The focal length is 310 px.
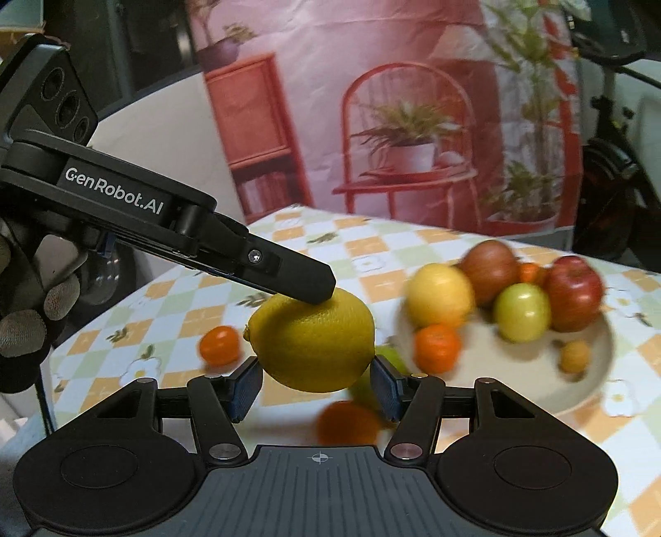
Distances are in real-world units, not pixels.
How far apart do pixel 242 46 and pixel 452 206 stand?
2.580 feet

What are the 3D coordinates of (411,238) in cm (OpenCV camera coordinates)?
(13.5, -7.2, 42.5)

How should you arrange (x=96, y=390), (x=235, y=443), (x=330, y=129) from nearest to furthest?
(x=235, y=443) < (x=96, y=390) < (x=330, y=129)

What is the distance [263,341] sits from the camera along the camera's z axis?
4.94 inches

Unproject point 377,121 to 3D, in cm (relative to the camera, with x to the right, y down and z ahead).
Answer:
(16.7, -46.5, 75.5)

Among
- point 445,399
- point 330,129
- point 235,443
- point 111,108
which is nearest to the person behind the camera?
point 235,443

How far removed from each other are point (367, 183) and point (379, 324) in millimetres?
670

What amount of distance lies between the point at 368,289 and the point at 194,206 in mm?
275

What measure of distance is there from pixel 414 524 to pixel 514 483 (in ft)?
0.072

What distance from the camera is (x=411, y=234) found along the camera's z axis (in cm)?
44.0

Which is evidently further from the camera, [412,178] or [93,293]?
[93,293]

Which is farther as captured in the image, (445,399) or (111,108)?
(111,108)

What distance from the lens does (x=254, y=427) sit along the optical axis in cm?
21.2

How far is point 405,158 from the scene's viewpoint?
31.94 inches

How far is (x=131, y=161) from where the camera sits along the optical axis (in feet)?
3.385

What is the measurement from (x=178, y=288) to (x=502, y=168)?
0.981 m

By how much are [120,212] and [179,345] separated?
0.280m

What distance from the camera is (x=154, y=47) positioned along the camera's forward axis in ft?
2.980

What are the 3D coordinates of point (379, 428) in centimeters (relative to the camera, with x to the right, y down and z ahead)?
(4.1, 9.1, 18.5)

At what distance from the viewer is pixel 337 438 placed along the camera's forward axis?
18.3 centimetres

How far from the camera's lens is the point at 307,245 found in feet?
1.555

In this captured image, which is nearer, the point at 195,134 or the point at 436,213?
the point at 436,213

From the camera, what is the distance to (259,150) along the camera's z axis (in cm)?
78.3
